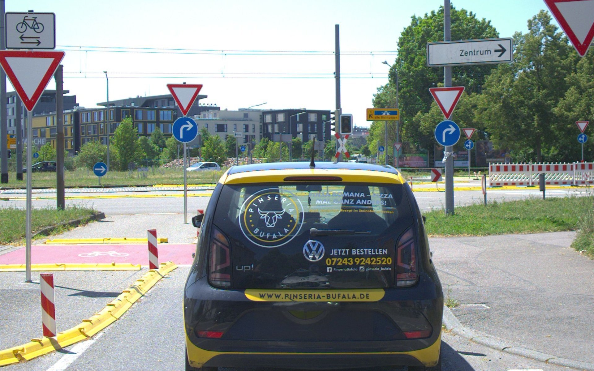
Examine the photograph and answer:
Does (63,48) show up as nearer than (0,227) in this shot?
Yes

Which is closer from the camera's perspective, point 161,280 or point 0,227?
point 161,280

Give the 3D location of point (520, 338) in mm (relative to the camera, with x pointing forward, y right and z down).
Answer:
(8822, 1875, 1294)

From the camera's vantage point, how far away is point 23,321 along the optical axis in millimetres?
9943

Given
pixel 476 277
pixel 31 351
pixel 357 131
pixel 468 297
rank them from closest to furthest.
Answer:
pixel 31 351 < pixel 468 297 < pixel 476 277 < pixel 357 131

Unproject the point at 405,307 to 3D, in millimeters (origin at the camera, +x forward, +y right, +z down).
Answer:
(6092, 634, 717)

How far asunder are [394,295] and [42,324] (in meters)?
3.68

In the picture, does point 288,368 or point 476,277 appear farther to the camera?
point 476,277

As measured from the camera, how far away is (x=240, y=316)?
6061mm

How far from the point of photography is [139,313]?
10.4m

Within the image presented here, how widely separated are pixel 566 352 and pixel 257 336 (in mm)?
3165

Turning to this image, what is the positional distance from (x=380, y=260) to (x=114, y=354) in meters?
2.95

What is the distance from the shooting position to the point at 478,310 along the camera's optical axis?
10089mm

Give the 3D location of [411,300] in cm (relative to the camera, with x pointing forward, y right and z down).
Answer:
(618, 68, 69)

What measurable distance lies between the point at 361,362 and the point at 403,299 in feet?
1.47

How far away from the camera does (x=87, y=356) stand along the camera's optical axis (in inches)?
322

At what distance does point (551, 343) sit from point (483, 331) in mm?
836

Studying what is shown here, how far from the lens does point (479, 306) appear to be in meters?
10.4

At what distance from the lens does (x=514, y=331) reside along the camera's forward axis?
29.9 ft

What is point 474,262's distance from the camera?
568 inches

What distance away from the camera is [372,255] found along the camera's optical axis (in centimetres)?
620

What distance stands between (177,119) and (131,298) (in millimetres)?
14115

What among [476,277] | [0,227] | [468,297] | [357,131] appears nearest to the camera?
[468,297]
